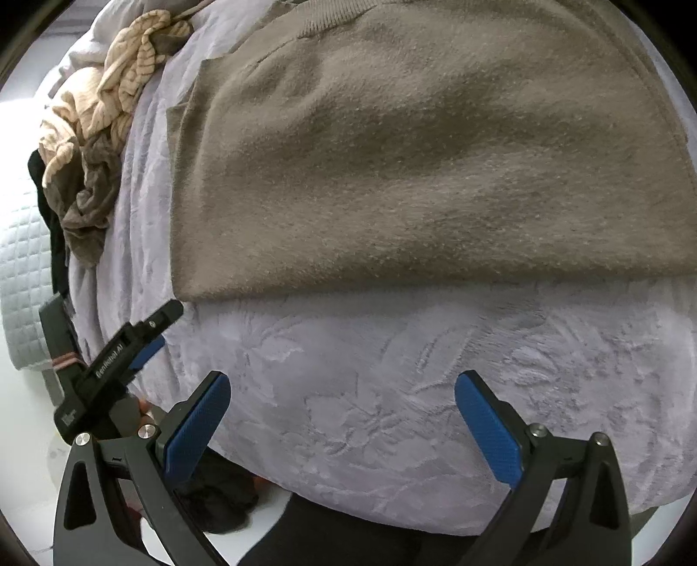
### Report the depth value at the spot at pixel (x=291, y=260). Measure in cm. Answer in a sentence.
Measured from the camera, the spot at pixel (x=291, y=260) is 14.7 cm away.

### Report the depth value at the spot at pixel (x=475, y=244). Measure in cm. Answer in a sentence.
Measured from the camera, the spot at pixel (x=475, y=244) is 10.0 cm away.

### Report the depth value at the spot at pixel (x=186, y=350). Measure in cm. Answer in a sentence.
Measured from the camera, the spot at pixel (x=186, y=350) is 24.1 cm away.

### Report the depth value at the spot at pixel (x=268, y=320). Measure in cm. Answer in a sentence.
Measured from the camera, the spot at pixel (x=268, y=320) is 17.3 cm away.

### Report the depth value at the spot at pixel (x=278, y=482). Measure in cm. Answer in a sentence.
Measured from the camera, the spot at pixel (x=278, y=482) is 20.4 cm away.

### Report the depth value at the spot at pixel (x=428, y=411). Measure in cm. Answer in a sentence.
Measured from the camera, the spot at pixel (x=428, y=411) is 12.7 cm away.

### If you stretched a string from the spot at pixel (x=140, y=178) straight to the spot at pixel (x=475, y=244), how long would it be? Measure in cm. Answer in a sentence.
A straight line from the spot at pixel (x=140, y=178) to the spot at pixel (x=475, y=244) would be 42.4 cm long.

